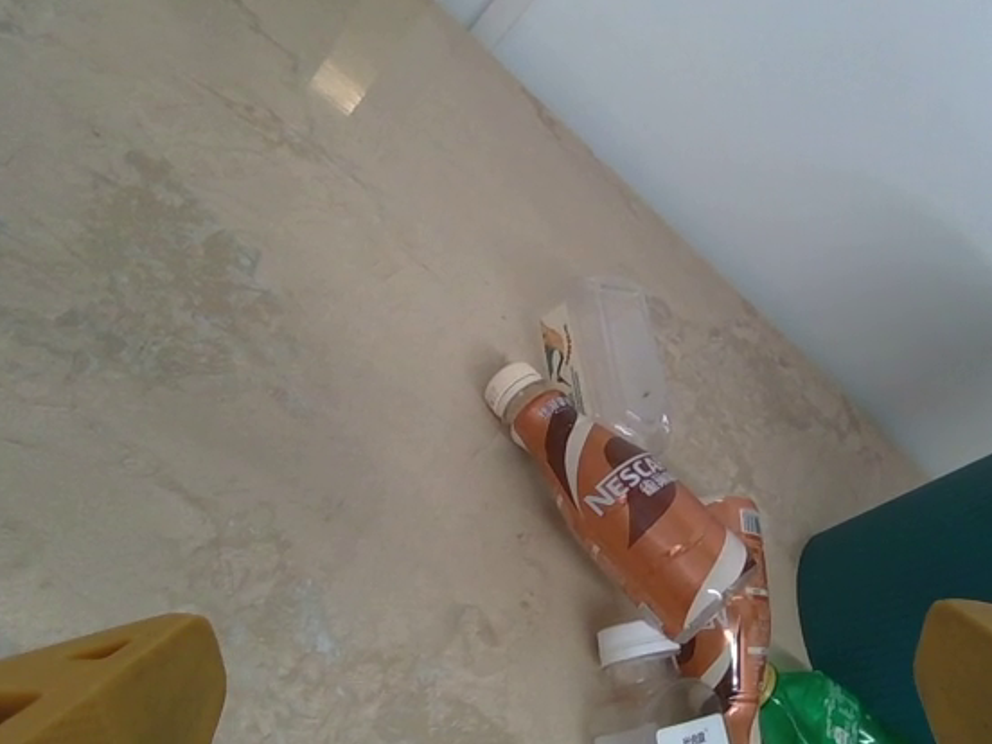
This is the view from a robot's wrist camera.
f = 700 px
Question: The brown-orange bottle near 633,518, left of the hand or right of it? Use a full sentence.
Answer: To reach the brown-orange bottle near 633,518, the hand has to go right.

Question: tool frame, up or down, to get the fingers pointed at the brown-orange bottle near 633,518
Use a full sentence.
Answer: In the tool frame, pointing straight at the brown-orange bottle near 633,518 requires the gripper to move down.

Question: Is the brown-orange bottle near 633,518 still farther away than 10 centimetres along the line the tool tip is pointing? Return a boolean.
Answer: True

